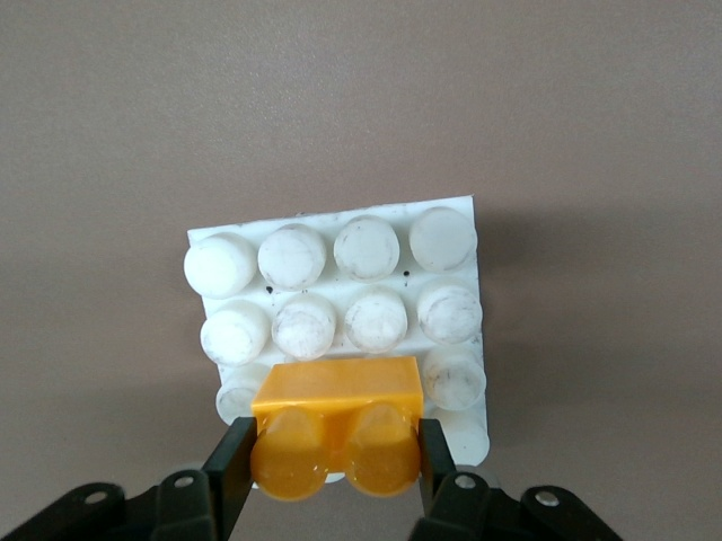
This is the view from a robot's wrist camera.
greater camera distance (the surface at 165,372, the yellow block at 336,437) - The surface at 165,372.
measured distance the surface at 0,149 to the yellow block at 336,437 - 20 centimetres.
further back: the surface at 0,149 or the surface at 265,458 - The surface at 0,149.
the surface at 102,433 depth from viewpoint - 23 centimetres.
sensor-to-surface at 619,180 distance - 19 centimetres.
range to the surface at 90,213 - 20 centimetres.
camera-to-surface at 197,266 distance - 18 centimetres.
